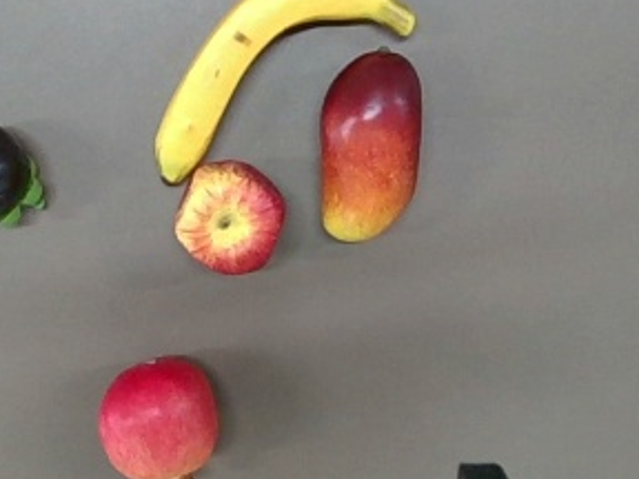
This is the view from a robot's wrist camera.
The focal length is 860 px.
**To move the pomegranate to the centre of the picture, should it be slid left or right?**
Right

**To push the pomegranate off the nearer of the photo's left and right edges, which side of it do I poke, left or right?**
Right

